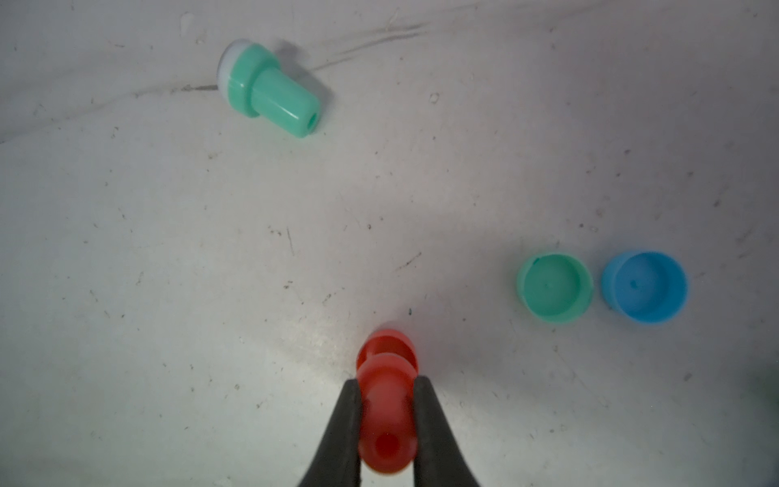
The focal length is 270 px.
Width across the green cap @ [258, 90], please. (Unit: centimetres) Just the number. 2.2
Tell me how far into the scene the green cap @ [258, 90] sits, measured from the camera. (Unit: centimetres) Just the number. 10.6
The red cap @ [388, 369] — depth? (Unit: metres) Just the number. 0.092
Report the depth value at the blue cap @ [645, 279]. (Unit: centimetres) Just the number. 10.8
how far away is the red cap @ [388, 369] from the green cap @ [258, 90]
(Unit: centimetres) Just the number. 10.8
